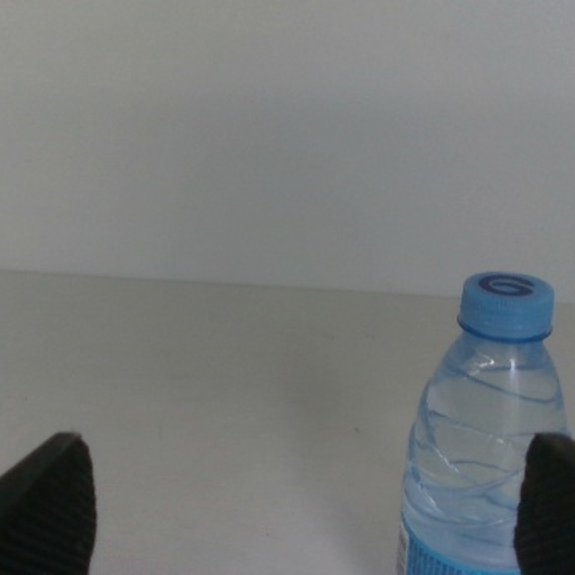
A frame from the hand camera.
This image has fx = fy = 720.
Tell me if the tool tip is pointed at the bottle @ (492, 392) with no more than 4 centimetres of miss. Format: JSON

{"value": false}

